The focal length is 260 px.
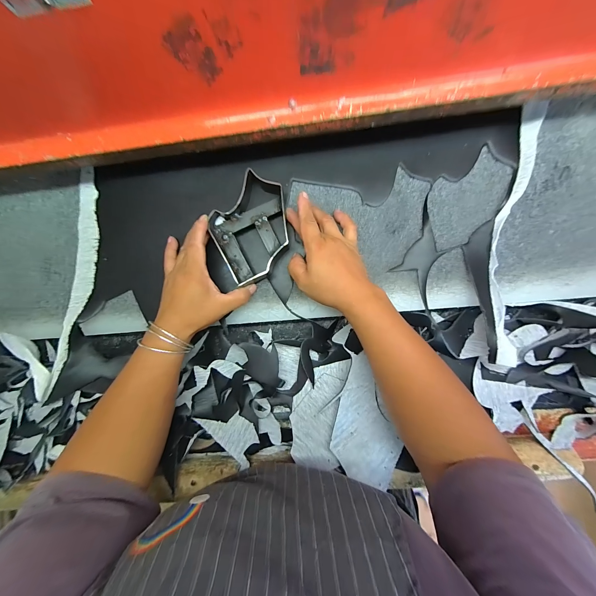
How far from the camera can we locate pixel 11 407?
39.4 centimetres

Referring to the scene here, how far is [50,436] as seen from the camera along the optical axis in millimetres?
389

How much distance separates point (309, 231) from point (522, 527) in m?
0.316

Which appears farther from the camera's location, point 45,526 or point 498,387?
point 498,387

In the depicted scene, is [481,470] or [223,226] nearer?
[481,470]

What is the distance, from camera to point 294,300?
0.368 meters

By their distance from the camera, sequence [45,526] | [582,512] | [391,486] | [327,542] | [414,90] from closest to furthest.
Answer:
[327,542] < [45,526] < [414,90] < [391,486] < [582,512]

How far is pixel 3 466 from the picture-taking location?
36.8 centimetres

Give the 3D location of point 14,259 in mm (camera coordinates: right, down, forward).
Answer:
(-443, -60, 405)

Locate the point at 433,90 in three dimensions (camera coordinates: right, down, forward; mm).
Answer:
(153, -233, 292)

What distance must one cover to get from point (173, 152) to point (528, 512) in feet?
1.655

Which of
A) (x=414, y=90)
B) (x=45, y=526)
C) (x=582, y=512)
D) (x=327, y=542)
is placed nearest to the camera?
(x=327, y=542)

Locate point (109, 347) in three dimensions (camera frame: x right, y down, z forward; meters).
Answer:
(-0.307, 0.080, 0.423)

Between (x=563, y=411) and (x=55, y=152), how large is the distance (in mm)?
744

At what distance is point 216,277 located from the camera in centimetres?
37.1

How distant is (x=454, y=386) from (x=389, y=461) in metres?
0.135

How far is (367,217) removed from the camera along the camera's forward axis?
0.363 meters

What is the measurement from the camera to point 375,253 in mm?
360

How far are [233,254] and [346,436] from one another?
0.285 meters

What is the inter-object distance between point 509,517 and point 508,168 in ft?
1.292

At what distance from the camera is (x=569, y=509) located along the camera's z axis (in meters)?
1.276

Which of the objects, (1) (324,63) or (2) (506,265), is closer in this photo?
(1) (324,63)

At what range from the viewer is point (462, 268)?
1.150ft
